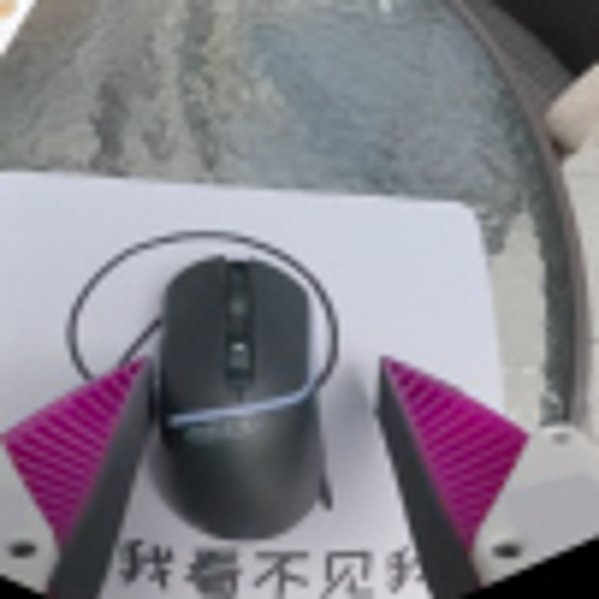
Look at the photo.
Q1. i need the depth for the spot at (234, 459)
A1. roughly 17 centimetres

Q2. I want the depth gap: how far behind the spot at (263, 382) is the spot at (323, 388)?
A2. roughly 4 centimetres

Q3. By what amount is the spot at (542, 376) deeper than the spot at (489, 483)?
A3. roughly 13 centimetres

